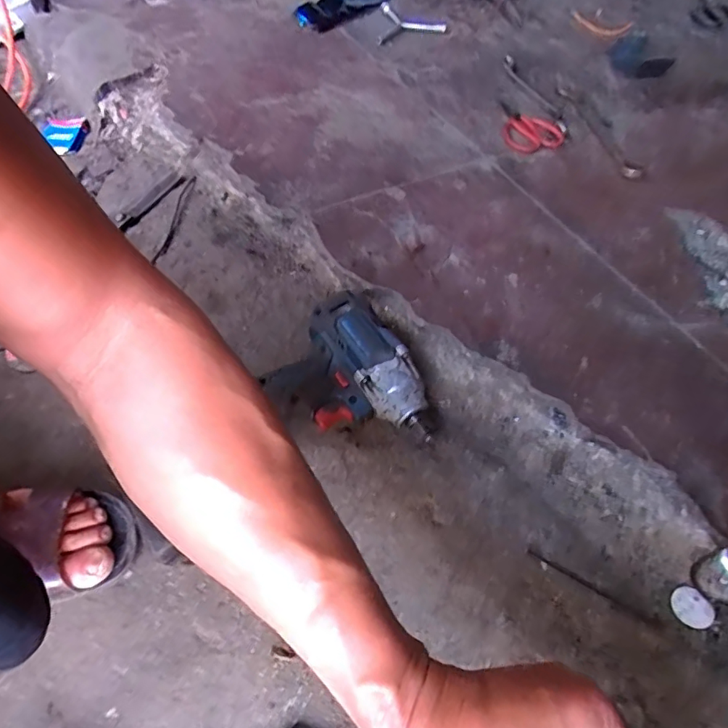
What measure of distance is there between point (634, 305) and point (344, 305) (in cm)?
29.9

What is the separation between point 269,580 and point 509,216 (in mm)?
511

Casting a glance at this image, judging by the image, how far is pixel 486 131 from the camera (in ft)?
2.28

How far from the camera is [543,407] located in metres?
0.44

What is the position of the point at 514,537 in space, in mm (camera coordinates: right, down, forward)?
(117, 134, 380)

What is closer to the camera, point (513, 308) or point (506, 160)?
point (513, 308)

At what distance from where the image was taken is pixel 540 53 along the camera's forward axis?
0.88m

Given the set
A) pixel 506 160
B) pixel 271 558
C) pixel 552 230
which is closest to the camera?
pixel 271 558

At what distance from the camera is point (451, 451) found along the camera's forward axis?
0.42 meters

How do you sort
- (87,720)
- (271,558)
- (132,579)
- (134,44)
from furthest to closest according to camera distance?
(134,44)
(132,579)
(87,720)
(271,558)

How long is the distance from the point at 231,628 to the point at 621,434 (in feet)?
1.16

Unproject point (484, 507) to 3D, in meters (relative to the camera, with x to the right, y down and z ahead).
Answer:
(0.096, 0.114, 0.391)

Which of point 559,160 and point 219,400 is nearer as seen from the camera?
point 219,400

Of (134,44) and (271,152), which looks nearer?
(271,152)

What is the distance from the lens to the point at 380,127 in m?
0.71

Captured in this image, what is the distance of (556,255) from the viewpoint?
539 mm

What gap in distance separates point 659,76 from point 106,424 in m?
0.86

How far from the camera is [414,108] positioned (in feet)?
2.45

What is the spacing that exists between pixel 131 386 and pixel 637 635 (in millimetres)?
367

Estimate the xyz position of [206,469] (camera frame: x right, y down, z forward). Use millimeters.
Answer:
(-68, 46, 214)

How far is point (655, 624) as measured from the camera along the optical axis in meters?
0.34

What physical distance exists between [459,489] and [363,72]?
2.328 ft

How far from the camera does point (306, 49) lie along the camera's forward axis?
2.734 feet
